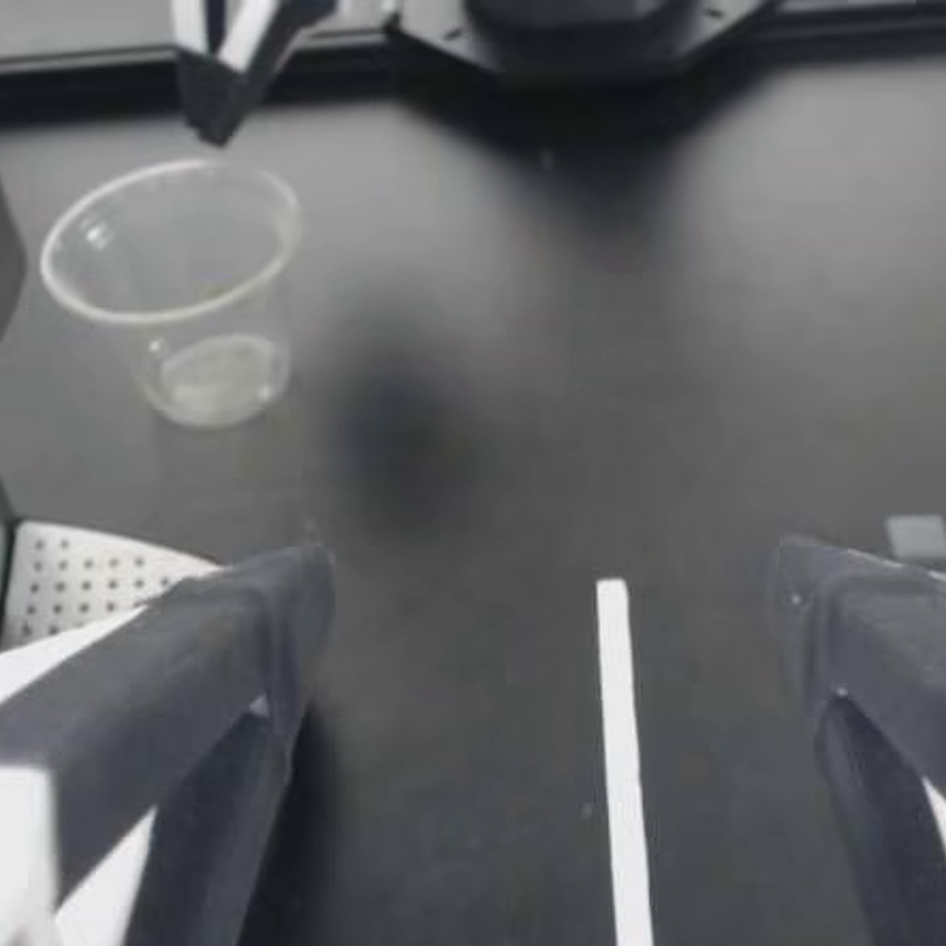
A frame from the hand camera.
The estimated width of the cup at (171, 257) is 0.08 m.
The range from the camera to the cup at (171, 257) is 0.52 m.
